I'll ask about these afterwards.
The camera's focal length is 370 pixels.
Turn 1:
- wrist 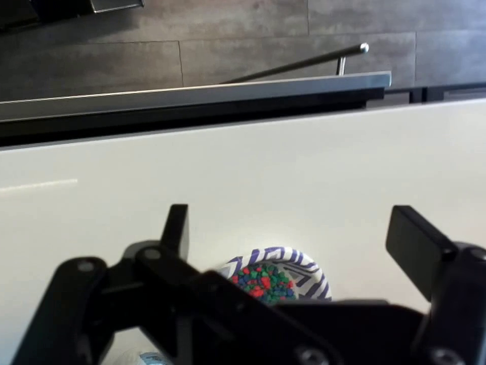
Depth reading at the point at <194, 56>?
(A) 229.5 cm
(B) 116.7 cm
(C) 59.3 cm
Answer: (B) 116.7 cm
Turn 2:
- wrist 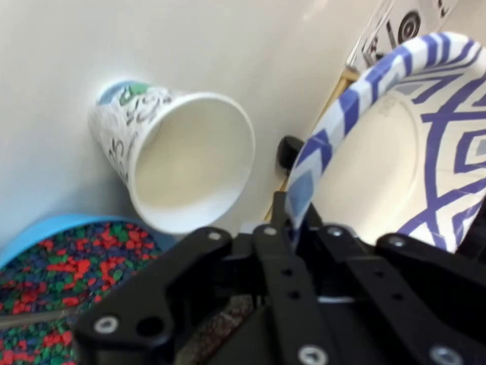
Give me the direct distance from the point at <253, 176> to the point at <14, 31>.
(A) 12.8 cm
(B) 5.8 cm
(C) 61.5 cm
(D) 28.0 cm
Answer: (D) 28.0 cm
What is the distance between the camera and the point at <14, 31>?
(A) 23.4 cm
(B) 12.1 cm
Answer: (A) 23.4 cm
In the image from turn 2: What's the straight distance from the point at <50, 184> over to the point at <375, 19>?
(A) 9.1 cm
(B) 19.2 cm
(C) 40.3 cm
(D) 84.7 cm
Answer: (C) 40.3 cm
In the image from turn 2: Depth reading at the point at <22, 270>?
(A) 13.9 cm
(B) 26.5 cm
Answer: (B) 26.5 cm
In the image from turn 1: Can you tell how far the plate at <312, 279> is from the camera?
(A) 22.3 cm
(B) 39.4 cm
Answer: (B) 39.4 cm
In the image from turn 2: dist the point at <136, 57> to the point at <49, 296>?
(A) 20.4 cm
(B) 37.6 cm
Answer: (A) 20.4 cm
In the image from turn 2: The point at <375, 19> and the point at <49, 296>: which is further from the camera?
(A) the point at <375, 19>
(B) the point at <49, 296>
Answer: (A) the point at <375, 19>
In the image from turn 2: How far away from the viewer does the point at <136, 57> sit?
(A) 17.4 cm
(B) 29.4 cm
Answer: (B) 29.4 cm
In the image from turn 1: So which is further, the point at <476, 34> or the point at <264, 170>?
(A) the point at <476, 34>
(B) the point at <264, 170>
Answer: (A) the point at <476, 34>
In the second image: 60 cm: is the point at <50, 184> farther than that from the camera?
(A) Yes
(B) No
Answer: (B) No
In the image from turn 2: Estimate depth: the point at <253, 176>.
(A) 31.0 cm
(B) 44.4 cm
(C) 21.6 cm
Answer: (B) 44.4 cm
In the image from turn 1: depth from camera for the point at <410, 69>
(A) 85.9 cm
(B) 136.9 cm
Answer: (B) 136.9 cm
